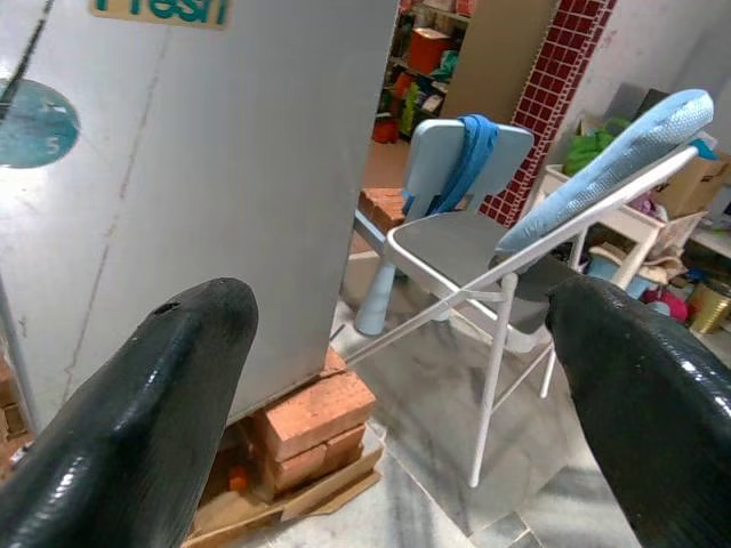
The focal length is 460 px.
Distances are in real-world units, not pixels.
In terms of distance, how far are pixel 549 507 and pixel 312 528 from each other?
517 mm

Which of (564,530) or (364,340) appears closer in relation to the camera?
(564,530)

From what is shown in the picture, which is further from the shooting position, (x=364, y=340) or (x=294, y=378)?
(x=364, y=340)

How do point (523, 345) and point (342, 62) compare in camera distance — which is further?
point (523, 345)

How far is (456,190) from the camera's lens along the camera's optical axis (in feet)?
3.691

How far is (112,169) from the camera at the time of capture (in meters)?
0.420

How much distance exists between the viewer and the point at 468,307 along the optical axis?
0.889 metres

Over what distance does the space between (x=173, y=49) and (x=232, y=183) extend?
0.151 metres

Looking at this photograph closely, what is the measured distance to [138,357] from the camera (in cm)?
6.7

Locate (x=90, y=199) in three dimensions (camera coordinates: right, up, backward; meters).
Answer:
(-0.251, 0.062, -0.422)

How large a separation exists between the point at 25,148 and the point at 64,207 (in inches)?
2.33

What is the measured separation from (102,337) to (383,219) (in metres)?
0.853

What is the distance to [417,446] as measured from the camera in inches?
41.60

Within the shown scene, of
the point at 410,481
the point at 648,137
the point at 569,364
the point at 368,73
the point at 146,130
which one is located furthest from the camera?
the point at 410,481

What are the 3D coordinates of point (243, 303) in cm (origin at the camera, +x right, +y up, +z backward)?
(-2.5, -0.7, -9.7)

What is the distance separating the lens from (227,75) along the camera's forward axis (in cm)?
44.7

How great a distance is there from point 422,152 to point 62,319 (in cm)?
77.1

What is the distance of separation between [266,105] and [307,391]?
0.554m

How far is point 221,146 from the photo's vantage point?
0.483m

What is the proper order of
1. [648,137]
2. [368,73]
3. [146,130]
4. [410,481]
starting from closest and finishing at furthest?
1. [146,130]
2. [368,73]
3. [648,137]
4. [410,481]

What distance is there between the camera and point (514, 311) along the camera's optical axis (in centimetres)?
88.6

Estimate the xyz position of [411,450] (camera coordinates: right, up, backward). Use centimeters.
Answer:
(10.2, -41.1, -104.5)

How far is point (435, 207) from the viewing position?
45.93 inches
